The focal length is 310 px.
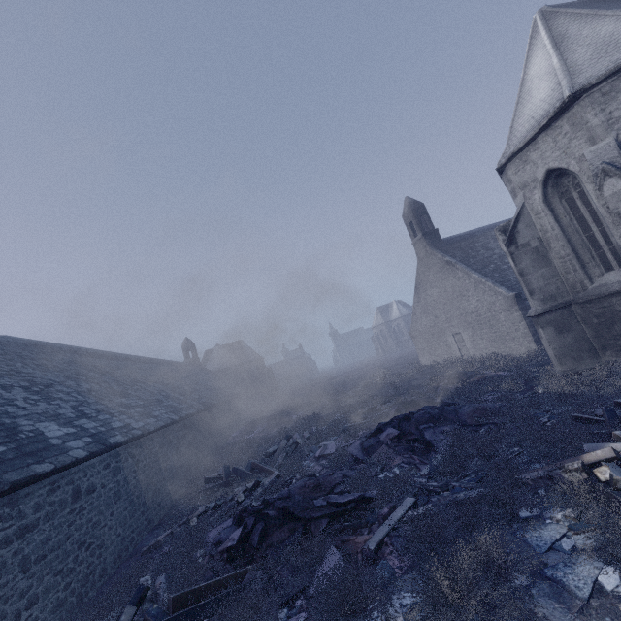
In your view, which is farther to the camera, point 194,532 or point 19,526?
point 194,532

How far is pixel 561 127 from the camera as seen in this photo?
8930 millimetres

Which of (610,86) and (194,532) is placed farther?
(610,86)

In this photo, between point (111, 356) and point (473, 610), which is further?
point (111, 356)

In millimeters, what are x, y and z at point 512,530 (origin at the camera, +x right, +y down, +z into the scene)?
(2746, 2983, 4215)

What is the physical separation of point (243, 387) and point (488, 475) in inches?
1641

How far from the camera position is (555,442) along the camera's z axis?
5.64 metres

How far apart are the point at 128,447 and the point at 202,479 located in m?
3.93

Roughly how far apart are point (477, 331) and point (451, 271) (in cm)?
426

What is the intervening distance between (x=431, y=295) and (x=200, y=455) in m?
19.3

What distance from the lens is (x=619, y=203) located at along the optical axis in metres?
7.37

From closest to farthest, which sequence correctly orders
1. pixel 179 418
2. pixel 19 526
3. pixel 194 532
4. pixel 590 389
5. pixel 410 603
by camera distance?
pixel 410 603, pixel 19 526, pixel 194 532, pixel 590 389, pixel 179 418

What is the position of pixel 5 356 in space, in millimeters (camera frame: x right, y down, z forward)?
(-11579, 1749, 11781)

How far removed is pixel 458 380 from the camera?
13625 millimetres

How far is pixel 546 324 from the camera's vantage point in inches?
400

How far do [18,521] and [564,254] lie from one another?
1504cm

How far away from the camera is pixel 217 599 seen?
14.6ft

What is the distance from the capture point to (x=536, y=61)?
10.5m

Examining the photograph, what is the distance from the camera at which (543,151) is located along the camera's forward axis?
9.55 metres

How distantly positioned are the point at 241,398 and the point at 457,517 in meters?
33.3

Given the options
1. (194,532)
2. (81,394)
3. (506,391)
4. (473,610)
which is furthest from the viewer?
(81,394)

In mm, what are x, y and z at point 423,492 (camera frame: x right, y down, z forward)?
(2213, 3561, 6078)

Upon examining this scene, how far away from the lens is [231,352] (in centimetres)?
5625
